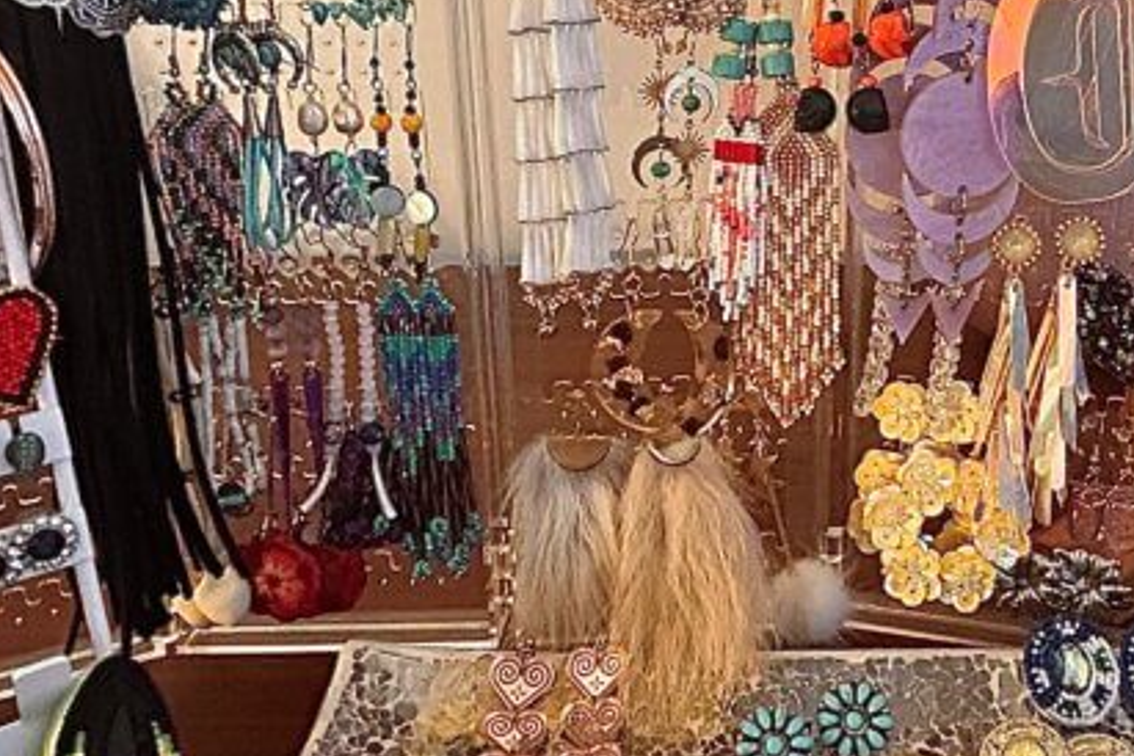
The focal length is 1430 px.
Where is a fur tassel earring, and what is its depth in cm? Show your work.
Pixel: (685, 591)
Endpoints: (685, 440), (685, 738)
Apparent size = 738 - 440 = 298 px
Physical size ≈ 8.7 cm
Depth = focal length * physical size / apparent size = 1430 * 8.7 / 298 = 41.7 cm
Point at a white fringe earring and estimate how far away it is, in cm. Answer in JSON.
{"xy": [578, 103], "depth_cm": 41.1}
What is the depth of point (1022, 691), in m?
0.411
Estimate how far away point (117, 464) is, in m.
0.422
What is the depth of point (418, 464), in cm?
44.4
